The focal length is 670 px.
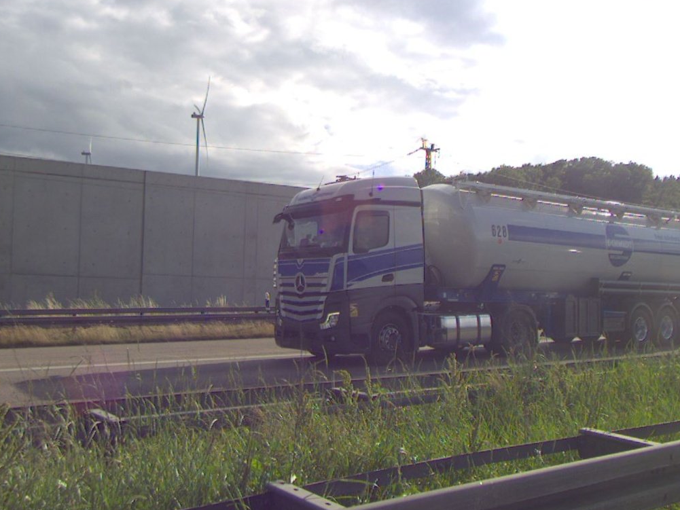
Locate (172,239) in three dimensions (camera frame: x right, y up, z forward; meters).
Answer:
(-6.70, 0.60, 25.99)

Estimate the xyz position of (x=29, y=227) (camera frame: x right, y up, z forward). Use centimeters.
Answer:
(-1097, 93, 2249)

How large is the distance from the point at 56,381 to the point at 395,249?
7.12 meters

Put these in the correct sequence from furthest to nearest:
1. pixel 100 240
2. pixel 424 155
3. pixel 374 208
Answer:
pixel 424 155 > pixel 100 240 > pixel 374 208

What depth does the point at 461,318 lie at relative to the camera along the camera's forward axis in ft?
48.9

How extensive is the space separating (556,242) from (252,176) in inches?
584

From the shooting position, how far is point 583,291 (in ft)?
60.7

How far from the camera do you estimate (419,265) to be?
46.3 feet

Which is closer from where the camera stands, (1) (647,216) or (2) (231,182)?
(1) (647,216)

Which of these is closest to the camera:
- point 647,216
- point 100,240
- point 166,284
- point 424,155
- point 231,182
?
point 647,216

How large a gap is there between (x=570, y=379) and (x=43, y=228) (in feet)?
69.6

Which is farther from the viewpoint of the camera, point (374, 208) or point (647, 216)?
point (647, 216)

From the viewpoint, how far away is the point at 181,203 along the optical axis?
26.3 metres

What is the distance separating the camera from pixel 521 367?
6236 mm

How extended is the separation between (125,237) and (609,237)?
16.4 m

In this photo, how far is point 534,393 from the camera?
611 cm

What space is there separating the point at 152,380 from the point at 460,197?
7964 millimetres

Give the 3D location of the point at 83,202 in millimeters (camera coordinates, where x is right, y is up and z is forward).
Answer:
(-9467, 1890, 23784)

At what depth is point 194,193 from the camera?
26.6 meters

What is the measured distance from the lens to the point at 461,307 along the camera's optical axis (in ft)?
49.1

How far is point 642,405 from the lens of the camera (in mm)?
5588

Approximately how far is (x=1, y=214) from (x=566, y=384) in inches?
840

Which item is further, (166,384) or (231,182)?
(231,182)
